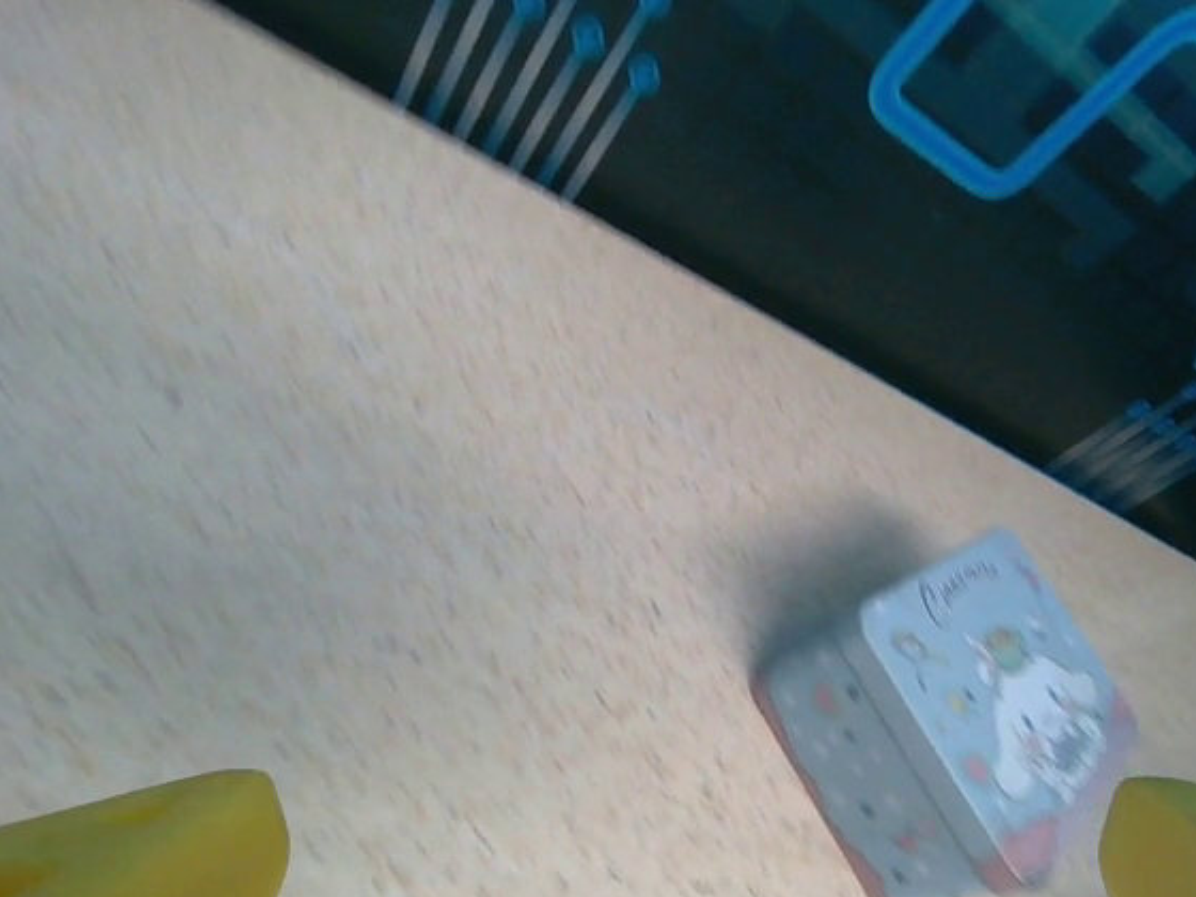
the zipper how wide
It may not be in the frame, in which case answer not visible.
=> not visible
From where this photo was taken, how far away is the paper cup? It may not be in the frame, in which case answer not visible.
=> not visible
I'm curious how wide the tin is. It may not be in the frame, in which case answer not visible.
=> Around 129 mm across.
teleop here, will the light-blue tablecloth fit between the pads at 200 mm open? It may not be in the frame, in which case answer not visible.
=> not visible
